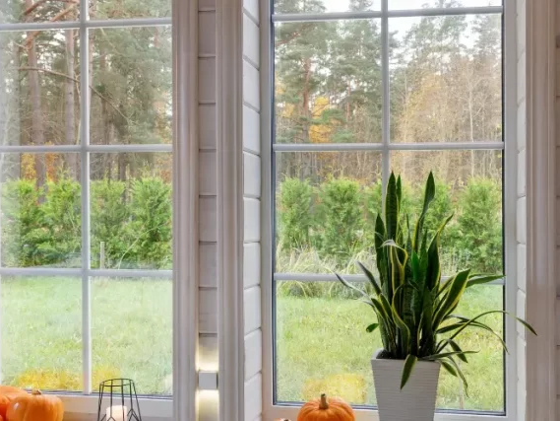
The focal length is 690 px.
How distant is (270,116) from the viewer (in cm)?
215

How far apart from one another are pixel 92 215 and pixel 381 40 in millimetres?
1059

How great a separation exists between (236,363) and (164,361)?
12.4 inches

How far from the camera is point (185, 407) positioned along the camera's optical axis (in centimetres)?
201

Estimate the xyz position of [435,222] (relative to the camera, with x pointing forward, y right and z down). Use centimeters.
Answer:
(201, 46, 3)

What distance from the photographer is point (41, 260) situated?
227 cm

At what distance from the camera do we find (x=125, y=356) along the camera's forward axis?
2.20 metres

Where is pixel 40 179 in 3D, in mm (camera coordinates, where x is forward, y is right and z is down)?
(2264, -767, -98)

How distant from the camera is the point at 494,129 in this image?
2.01 metres

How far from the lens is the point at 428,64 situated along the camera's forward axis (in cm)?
205

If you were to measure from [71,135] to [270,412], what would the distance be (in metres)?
1.08

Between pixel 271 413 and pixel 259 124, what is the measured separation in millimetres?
899

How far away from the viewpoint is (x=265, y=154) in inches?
84.4

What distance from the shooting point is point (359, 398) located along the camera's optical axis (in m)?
2.10

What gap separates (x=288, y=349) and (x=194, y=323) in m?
0.33

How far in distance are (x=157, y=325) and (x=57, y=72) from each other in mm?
871

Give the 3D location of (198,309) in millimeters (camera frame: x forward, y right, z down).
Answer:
(2012, -236, 286)

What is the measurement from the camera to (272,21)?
7.06 ft
